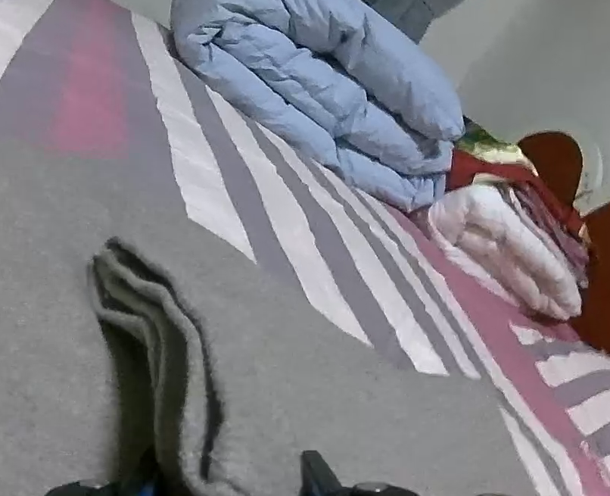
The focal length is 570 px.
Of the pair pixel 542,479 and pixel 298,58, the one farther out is pixel 298,58.
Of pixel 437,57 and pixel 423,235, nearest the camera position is pixel 423,235.
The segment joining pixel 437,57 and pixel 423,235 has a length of 1.173 m.
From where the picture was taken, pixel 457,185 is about 1.048 m away.
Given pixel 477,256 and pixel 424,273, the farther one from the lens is pixel 477,256.
